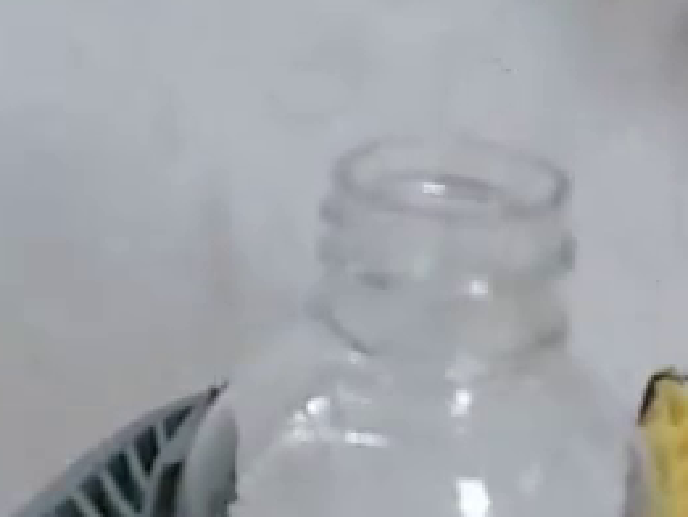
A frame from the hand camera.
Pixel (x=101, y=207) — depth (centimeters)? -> 20 cm
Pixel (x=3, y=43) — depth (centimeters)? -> 21 cm
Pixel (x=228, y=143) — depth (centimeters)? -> 20 cm
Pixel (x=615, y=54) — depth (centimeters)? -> 19 cm
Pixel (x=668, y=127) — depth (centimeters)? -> 19 cm
